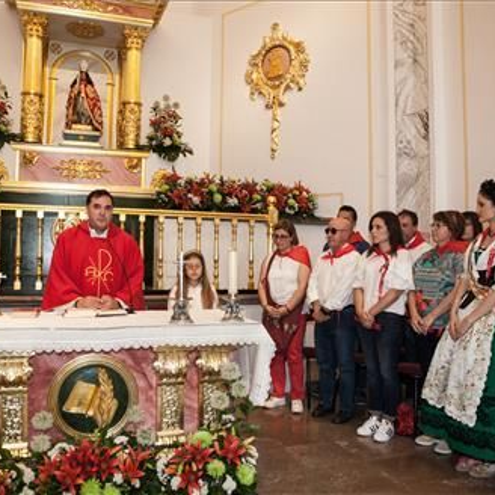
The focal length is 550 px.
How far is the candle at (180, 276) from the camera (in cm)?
364.5
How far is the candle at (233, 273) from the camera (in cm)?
360.9
